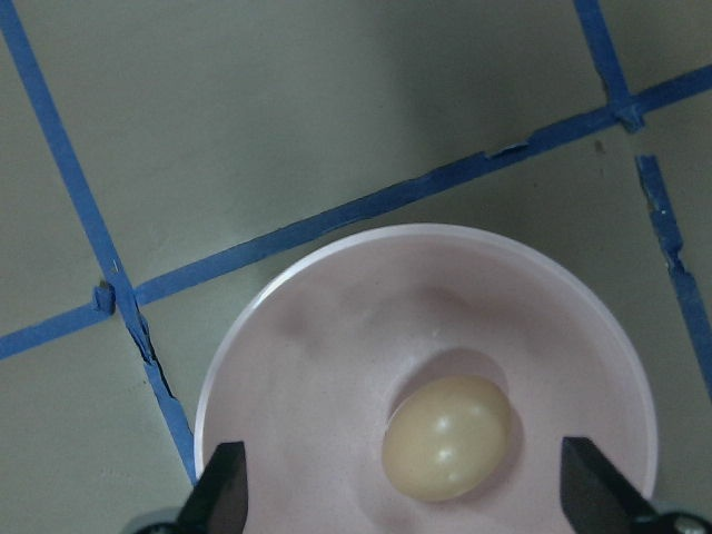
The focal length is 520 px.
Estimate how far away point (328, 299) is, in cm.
19.9
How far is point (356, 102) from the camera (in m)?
0.223
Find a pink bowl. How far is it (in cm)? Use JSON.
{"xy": [394, 308], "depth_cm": 21.6}
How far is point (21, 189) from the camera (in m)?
0.231
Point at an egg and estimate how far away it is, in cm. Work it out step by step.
Pixel: (446, 438)
Opposite edges: (384, 438), (508, 438)
Size in the image = 508 - 384 = 124 px
Actual size: about 4.9 cm
Distance = focal length * actual size / size in the image = 520 * 4.9 / 124 = 20.5 cm
